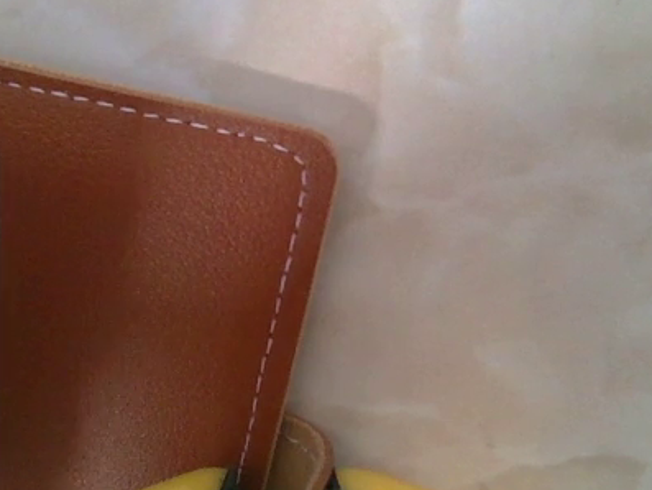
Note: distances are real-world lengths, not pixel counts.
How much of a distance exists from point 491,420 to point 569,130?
0.129 ft

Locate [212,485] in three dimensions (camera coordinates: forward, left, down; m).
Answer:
(0.081, 0.015, 0.031)

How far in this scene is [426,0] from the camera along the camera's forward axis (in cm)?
8.0

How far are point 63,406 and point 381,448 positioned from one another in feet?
0.158

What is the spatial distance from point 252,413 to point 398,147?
1.65 inches

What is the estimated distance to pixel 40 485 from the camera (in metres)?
0.099

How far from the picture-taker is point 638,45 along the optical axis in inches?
3.04

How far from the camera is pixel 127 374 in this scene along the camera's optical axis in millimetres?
93

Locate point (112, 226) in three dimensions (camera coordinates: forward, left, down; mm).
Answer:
(88, 30, -3)

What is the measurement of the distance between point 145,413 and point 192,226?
3.0 cm

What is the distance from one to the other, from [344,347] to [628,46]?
0.168ft

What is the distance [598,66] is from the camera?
7.8cm

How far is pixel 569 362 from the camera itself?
8.6cm

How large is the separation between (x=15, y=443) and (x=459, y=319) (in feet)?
0.231

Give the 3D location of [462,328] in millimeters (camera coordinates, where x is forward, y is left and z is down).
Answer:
(87, -18, 11)

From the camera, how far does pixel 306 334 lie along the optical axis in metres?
0.091

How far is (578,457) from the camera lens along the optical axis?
89mm

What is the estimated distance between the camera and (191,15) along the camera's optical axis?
0.277ft
